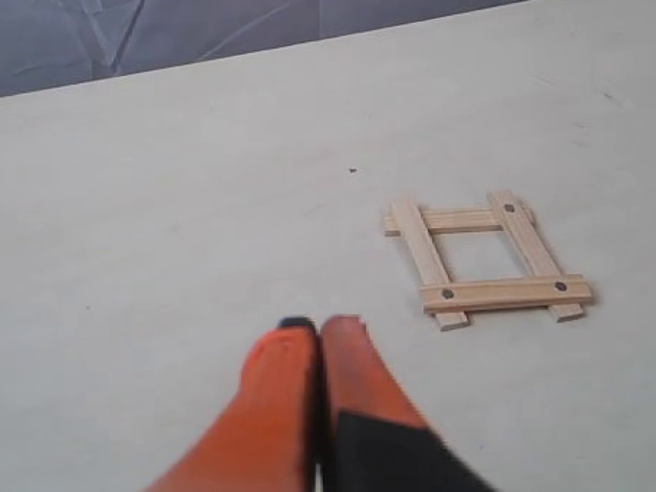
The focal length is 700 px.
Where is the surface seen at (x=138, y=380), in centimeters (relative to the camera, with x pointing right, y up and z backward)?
(-11.1, -7.9, -42.4)

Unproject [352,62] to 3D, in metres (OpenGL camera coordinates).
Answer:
(0.024, 0.179, -0.674)

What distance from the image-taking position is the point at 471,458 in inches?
15.86

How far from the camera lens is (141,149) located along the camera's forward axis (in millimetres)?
569

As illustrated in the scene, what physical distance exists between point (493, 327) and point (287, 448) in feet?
1.31

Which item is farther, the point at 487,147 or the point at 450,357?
the point at 487,147

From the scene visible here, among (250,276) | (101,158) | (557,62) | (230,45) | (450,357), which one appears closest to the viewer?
(450,357)

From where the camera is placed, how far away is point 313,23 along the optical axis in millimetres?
837

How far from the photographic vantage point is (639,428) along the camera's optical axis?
16.54 inches

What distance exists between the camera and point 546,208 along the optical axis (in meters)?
0.54

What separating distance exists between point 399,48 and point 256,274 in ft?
1.08

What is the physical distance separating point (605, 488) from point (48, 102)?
0.51m

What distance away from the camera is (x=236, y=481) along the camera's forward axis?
73 millimetres

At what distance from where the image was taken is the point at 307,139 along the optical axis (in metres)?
0.59

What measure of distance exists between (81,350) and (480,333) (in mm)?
248

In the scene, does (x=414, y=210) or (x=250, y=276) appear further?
(x=414, y=210)

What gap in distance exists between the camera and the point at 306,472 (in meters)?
0.08

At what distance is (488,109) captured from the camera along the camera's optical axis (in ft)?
2.07

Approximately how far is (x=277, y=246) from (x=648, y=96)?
1.278 feet

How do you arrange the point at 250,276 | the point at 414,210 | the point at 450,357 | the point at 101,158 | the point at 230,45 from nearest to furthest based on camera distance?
the point at 450,357 < the point at 250,276 < the point at 414,210 < the point at 101,158 < the point at 230,45

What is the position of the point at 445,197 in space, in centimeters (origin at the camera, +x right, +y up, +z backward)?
(9.1, 3.8, -54.7)

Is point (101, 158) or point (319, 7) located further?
point (319, 7)

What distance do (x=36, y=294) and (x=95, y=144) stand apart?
0.16 meters
